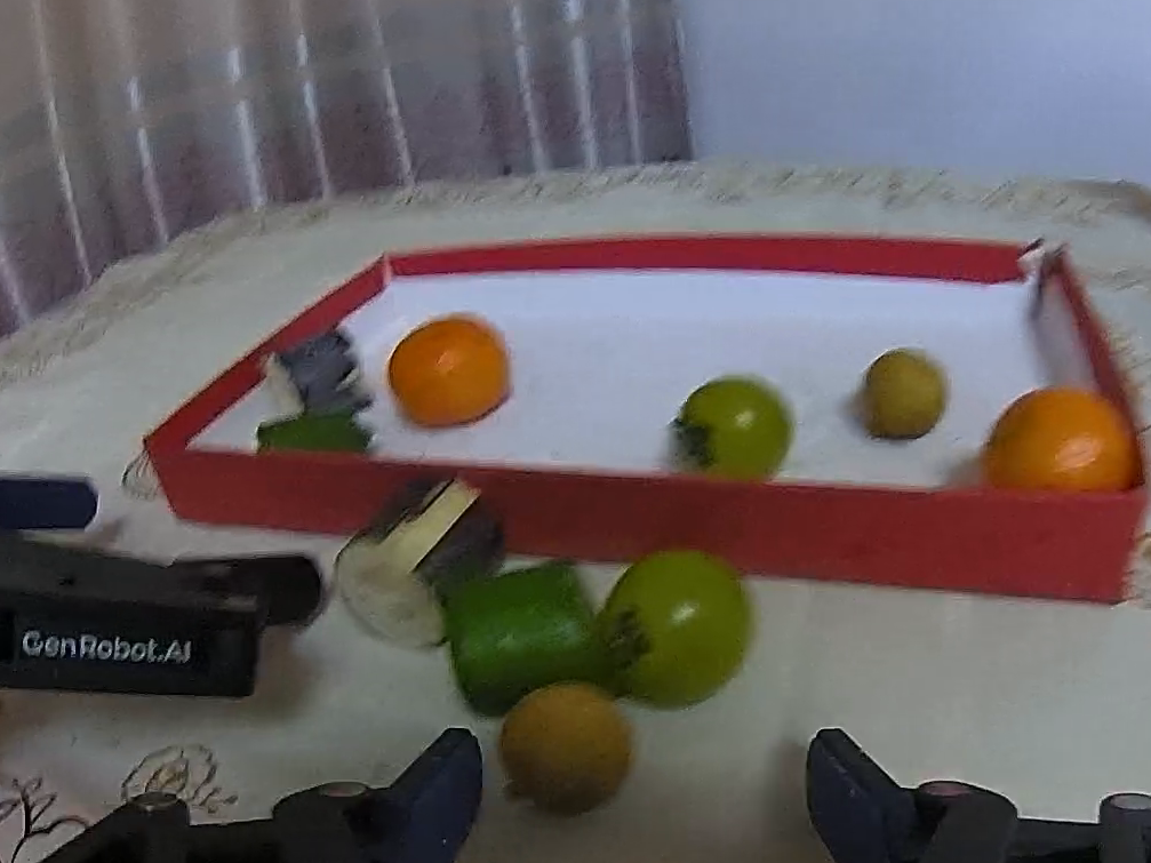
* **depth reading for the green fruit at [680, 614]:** 17.5cm
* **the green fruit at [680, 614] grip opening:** 3.1cm
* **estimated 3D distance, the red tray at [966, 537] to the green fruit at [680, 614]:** 7.5cm
